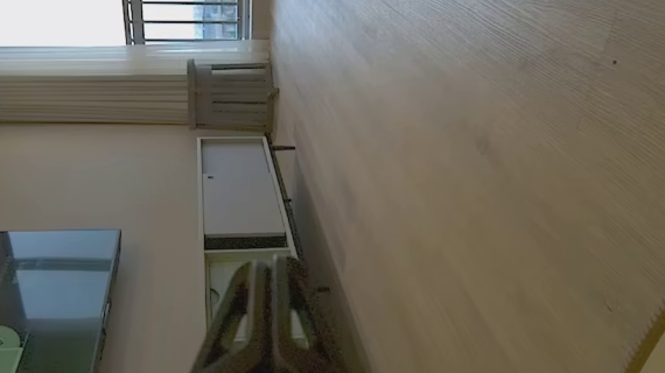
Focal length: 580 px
Input: the depth at the low cabinet at pixel x=238, y=196? [feet] Reply in plain English.
Output: The picture puts the low cabinet at pixel x=238, y=196 at a depth of 7.7 feet.
Input: Of the point at x=28, y=205 and the point at x=362, y=32, which lies nearer to the camera? Reply in plain English.
Output: The point at x=28, y=205 and the point at x=362, y=32 differ in depth, and the closer of them is the point at x=362, y=32.
Input: What distance separates the point at x=250, y=211 from the camera? [feet] Reply in plain English.
Output: The point at x=250, y=211 has a depth from the camera of 7.4 feet.
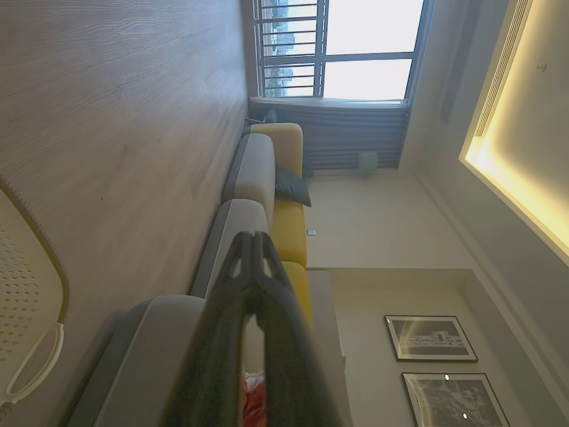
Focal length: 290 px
Input: the depth at the point at x=256, y=95? [feet] Reply in plain English.
Output: The picture puts the point at x=256, y=95 at a depth of 12.1 feet.
Input: Of the point at x=448, y=193 and the point at x=337, y=283, which lies nearer to the camera? Reply in plain English.
Output: The point at x=448, y=193 and the point at x=337, y=283 differ in depth, and the closer of them is the point at x=337, y=283.
Input: What distance separates the point at x=319, y=190 from the camera? [feet] Reply in plain English.
Output: The point at x=319, y=190 has a depth from the camera of 12.4 feet.
